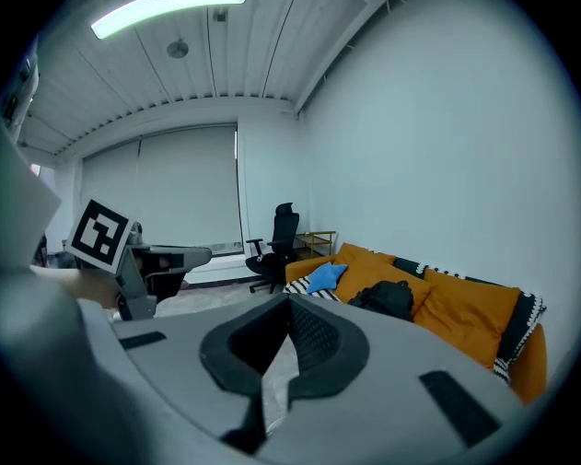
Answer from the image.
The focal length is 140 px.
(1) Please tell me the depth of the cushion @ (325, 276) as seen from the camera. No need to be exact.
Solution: 102 centimeters
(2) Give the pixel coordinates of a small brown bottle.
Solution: I can't see the small brown bottle here.
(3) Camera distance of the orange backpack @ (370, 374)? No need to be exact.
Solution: The camera can't see the orange backpack from here.
